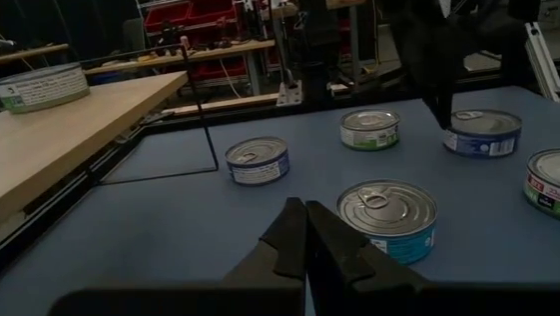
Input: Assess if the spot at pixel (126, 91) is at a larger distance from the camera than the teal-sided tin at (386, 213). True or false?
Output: True.
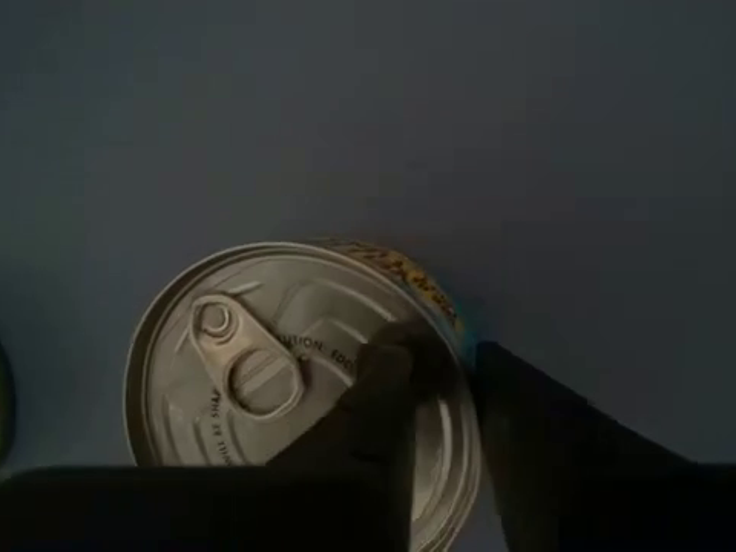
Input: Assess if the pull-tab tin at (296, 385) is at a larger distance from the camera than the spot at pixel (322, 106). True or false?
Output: False.
